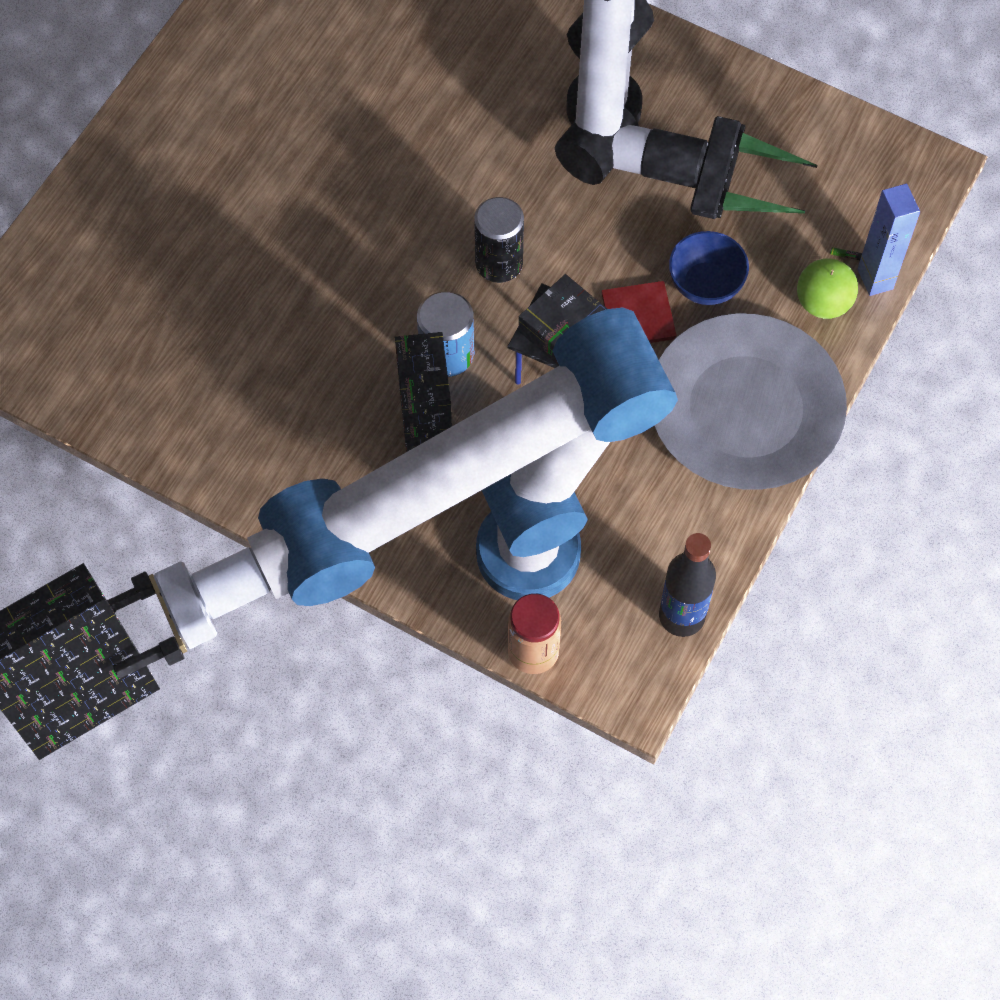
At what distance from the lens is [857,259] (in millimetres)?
2849

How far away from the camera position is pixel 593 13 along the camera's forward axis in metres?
2.675

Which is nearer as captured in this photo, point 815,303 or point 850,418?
point 815,303

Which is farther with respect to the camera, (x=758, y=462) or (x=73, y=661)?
(x=758, y=462)

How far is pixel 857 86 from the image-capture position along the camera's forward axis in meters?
3.795

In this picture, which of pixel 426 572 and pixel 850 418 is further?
pixel 850 418

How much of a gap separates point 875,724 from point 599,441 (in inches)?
45.21

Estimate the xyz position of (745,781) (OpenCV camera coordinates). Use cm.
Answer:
(38.8, 44.5, 325.5)

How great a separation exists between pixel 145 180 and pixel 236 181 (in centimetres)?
12.8

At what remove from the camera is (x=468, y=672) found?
332.9cm

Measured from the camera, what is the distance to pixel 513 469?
2326 mm

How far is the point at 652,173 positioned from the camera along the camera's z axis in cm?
280.2

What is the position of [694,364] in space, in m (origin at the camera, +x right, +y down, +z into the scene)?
(0.262, -0.183, 2.778)

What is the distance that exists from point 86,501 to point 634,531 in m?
1.157

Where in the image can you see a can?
(453,326)

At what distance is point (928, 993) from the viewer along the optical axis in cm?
312.0

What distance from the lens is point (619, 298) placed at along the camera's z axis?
281.8 centimetres

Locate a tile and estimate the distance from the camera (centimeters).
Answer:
[645, 308], 281.2 centimeters

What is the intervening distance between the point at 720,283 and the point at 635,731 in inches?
25.79
